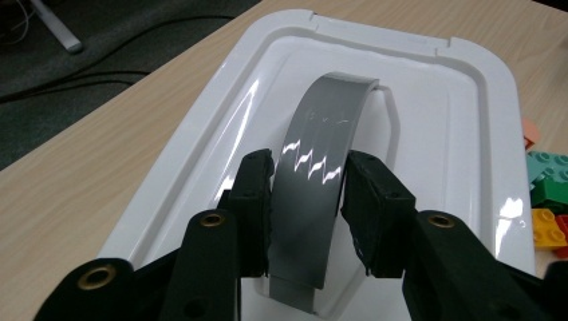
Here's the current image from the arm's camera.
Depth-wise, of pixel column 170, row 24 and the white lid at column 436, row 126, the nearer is the white lid at column 436, row 126.
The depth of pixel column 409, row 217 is 0.075 m.
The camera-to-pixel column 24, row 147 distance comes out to 1.093 m.
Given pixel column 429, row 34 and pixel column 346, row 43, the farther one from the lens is pixel column 429, row 34.
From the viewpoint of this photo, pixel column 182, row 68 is 0.374 m away.
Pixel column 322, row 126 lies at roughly 0.117 m from the camera.
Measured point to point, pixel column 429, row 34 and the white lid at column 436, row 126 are 0.251 m apart.
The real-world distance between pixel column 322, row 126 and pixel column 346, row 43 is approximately 0.152 m.
